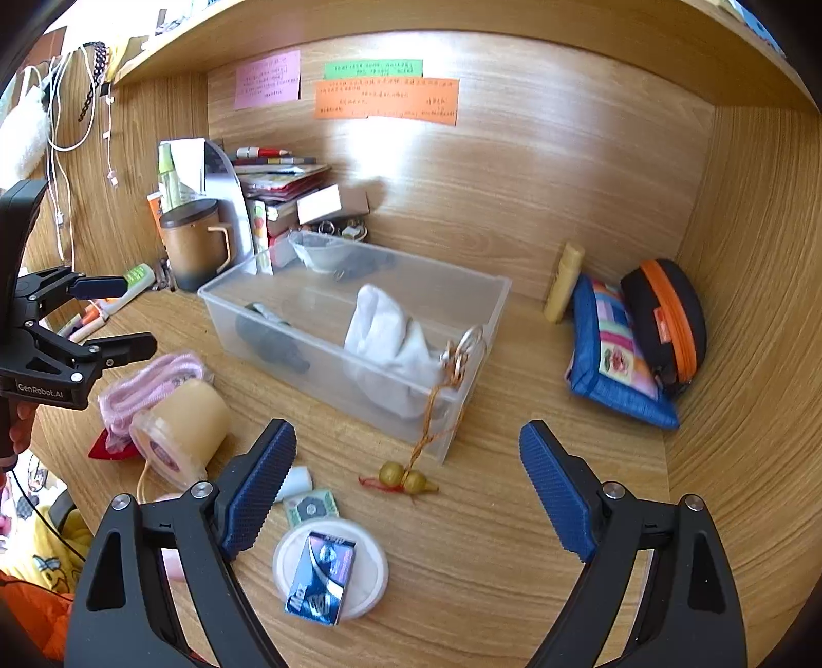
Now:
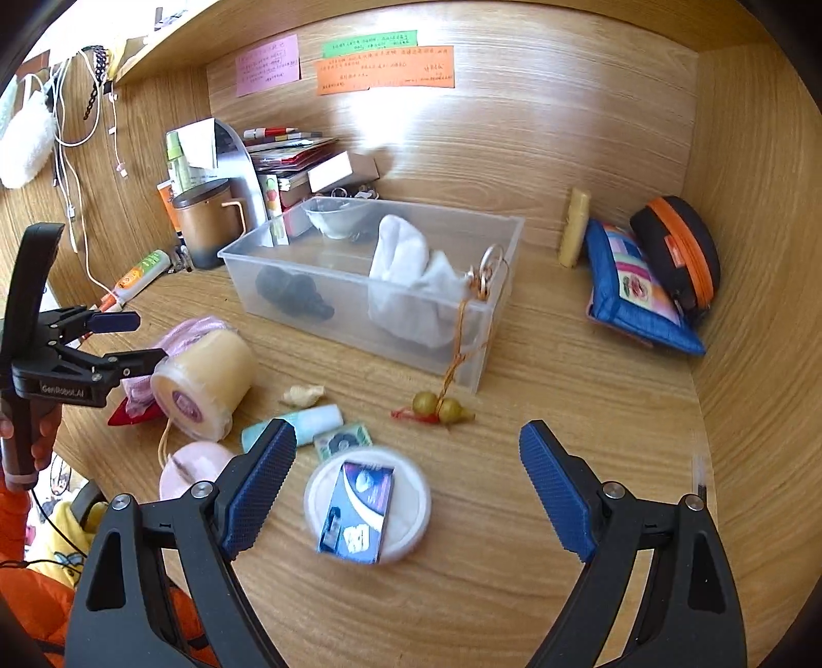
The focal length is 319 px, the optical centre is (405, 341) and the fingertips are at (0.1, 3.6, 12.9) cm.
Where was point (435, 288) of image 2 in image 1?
[408, 371]
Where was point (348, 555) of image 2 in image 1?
[311, 616]
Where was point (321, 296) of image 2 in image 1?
[298, 349]
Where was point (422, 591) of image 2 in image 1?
[377, 644]
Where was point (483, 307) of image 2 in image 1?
[454, 396]
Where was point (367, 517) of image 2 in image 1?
[329, 586]
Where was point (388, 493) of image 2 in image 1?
[349, 566]
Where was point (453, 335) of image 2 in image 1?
[423, 411]
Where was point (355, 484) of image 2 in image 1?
[319, 555]
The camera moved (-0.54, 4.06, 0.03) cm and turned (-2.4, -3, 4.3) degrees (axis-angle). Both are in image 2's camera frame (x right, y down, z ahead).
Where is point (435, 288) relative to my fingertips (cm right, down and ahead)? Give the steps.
In image 1: (408, 371)
Lens distortion: small
With the camera's turn undone = (408, 371) rotated by (2.4, 3, -4.3) degrees = (426, 357)
Shift in y = 357 - 288 = 69 px
Pixels from centre = 357 - 341 = 16 px
Depth = (focal length × move down - pixels from centre × move ahead) / shift = (319 × 4.06 - 16 × 0.03) / 69 = (1295.14 - 0.48) / 69 = 1294.66 / 69 = 18.8 cm
Right of the camera = (x - centre x) × depth / focal length = (435 - 405) × 18.8 / 319 = 1.8 cm
Down from the camera = (y - centre y) × depth / focal length = (288 - 341) × 18.8 / 319 = -3.1 cm
Offset = (right, down, depth) - fingertips = (1.8, -3.1, 18.8) - (0.1, 3.6, 12.9) = (1.7, -6.7, 5.9) cm
Is that point where the fingertips would close? no
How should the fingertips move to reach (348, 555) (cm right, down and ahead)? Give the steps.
In image 1: (311, 616)
Lens distortion: too large to triangulate
Estimated depth ≈ 11.4 cm
Right of the camera ≈ -2.5 cm
Down from the camera ≈ 9.3 cm
Offset = (right, down, depth) - fingertips = (-2.5, 9.3, 11.4) - (0.1, 3.6, 12.9) = (-2.6, 5.7, -1.5) cm
Is that point where the fingertips would close? no
